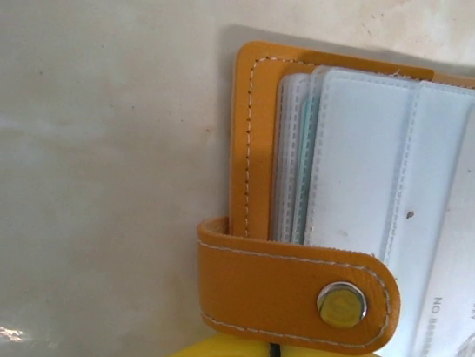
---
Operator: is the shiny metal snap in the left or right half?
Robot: Right
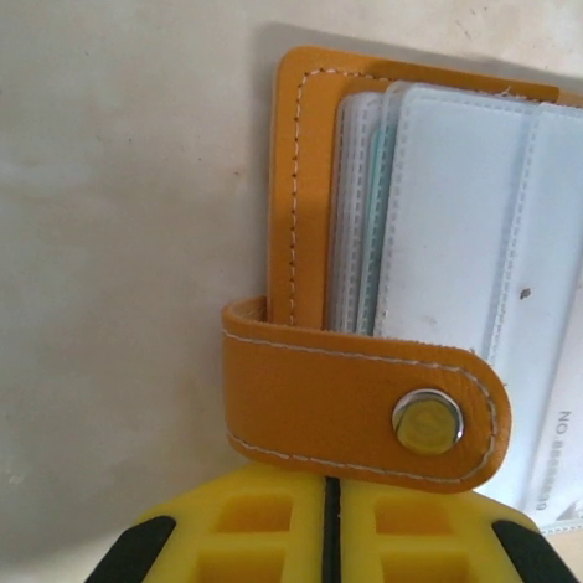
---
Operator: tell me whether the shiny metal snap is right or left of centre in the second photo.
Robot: Right
